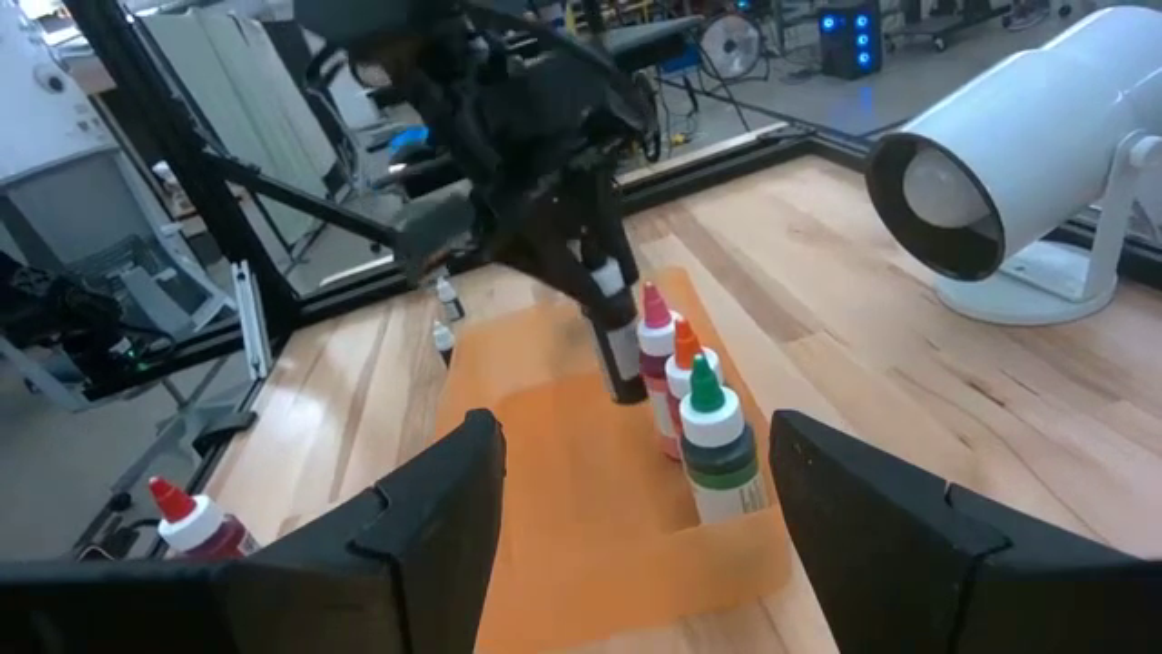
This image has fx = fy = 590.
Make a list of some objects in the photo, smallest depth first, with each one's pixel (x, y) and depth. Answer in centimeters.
1. green-capped bottle: [719, 456], 26.7 cm
2. red-capped bottle: [195, 527], 31.0 cm
3. pink-capped bottle: [656, 331], 32.7 cm
4. orange mat: [601, 535], 34.5 cm
5. white lamp: [970, 186], 35.4 cm
6. small dark bottle: [443, 338], 54.8 cm
7. black computer tower: [850, 33], 393.9 cm
8. round fan: [732, 46], 474.6 cm

